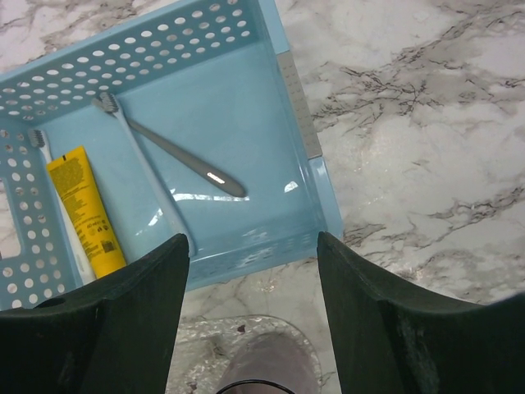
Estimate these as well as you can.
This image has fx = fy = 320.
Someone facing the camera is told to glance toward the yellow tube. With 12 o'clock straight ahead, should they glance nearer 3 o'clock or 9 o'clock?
3 o'clock
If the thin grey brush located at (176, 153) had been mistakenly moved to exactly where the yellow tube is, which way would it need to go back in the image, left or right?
right
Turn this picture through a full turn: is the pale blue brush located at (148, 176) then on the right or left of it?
left
